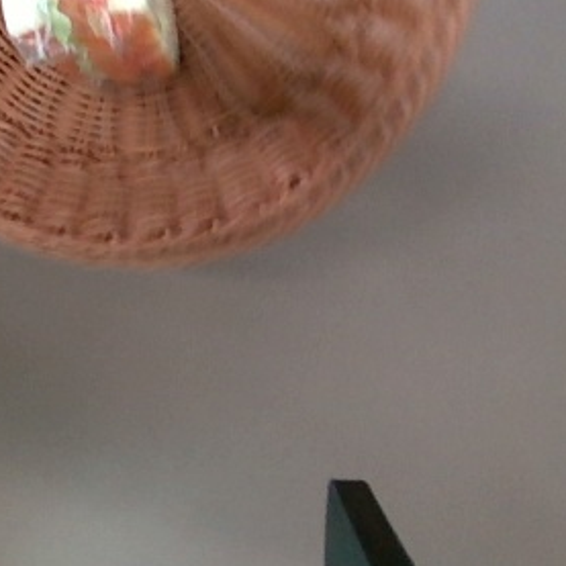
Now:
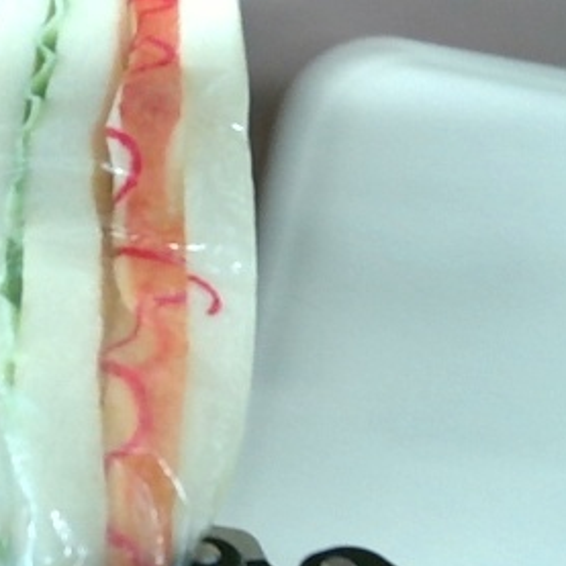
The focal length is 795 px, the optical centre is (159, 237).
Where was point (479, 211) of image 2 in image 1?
out of view
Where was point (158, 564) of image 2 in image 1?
moved
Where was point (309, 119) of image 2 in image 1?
out of view
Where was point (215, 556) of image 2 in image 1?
on the gripper
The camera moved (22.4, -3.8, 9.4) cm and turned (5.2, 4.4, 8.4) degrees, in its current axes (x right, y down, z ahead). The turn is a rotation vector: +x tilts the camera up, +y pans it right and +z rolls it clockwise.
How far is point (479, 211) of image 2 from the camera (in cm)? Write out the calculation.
Match in image 1: out of view, so can't triangulate
Depth by eye ~ 28.6 cm
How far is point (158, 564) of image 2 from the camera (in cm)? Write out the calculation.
Match in image 1: it moved, so can't triangulate
Depth by eye ~ 10.3 cm
